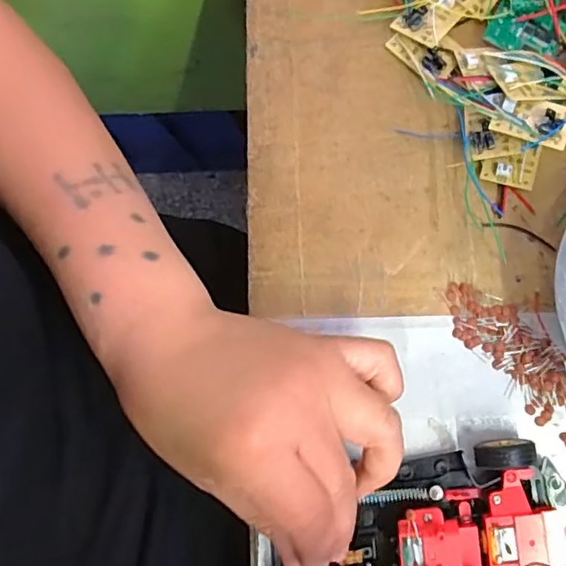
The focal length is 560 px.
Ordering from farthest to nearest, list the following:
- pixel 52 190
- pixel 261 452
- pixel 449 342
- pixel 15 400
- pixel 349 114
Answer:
1. pixel 349 114
2. pixel 449 342
3. pixel 52 190
4. pixel 15 400
5. pixel 261 452

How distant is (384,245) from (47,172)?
0.163 m

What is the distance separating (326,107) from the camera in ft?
1.077

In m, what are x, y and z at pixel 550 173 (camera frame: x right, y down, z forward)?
(0.151, -0.062, 0.295)

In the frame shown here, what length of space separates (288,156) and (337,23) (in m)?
0.089

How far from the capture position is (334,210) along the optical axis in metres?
0.315

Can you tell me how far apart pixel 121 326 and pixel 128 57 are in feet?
1.657

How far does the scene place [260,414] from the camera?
0.208m

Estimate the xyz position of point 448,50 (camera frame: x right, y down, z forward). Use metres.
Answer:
(0.097, -0.135, 0.313)

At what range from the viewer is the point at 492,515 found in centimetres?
25.0

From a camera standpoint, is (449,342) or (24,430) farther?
(449,342)

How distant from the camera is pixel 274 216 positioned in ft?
1.051

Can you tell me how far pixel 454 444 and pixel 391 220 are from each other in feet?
0.409

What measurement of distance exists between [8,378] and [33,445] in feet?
0.110

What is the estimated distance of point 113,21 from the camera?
589 millimetres

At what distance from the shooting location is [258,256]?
32.0 centimetres

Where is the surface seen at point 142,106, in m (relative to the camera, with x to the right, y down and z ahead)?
(-0.178, -0.234, 0.789)

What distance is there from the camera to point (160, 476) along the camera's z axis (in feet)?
1.108

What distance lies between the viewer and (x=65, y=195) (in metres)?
0.263

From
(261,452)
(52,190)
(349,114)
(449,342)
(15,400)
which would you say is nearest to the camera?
(261,452)

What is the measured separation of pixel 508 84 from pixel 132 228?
201 mm

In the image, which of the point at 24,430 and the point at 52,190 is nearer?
the point at 24,430
